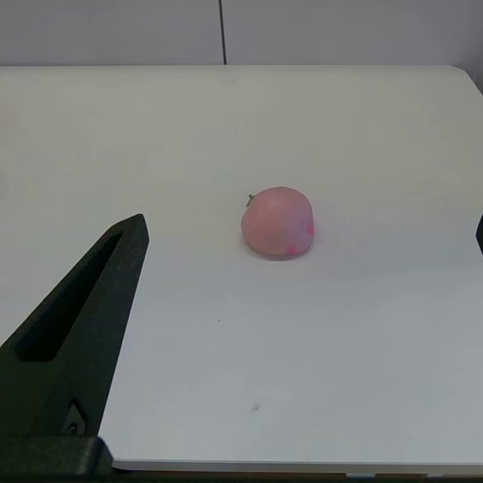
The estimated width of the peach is 5.9cm.
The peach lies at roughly 33.9cm from the camera.
